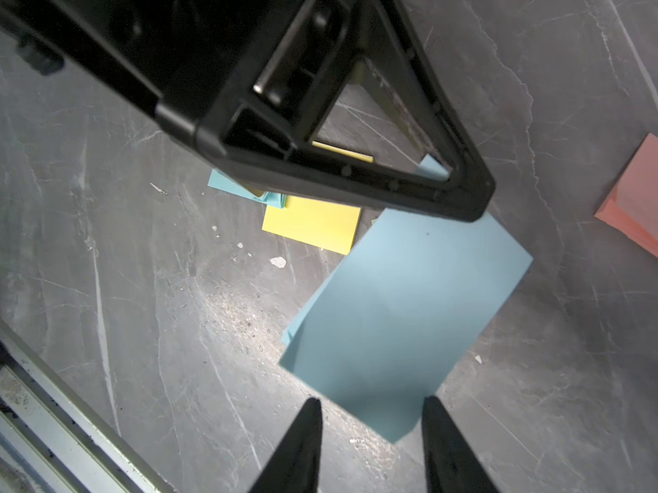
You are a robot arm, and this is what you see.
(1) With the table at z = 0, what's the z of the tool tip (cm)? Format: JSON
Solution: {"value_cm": 13.6}
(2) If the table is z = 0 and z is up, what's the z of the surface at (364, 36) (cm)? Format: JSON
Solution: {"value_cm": 15.9}
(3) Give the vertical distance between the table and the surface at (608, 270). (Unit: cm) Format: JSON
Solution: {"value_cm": 0.0}
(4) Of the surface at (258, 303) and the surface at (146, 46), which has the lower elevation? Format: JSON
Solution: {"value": "surface at (258, 303)"}
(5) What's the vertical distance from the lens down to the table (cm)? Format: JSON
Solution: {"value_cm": 23.5}
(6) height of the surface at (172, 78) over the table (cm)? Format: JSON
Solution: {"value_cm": 17.8}
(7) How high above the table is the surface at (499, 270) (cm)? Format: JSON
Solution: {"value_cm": 13.7}
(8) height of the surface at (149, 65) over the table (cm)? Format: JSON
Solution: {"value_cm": 18.3}
